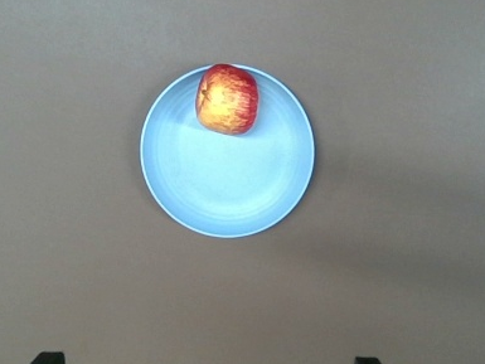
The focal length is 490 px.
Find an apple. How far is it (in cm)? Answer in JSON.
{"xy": [227, 101], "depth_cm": 51.0}
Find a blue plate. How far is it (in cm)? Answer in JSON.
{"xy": [227, 185], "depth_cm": 59.2}
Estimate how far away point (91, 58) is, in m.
0.572
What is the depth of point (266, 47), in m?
0.562
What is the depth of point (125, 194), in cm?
60.6
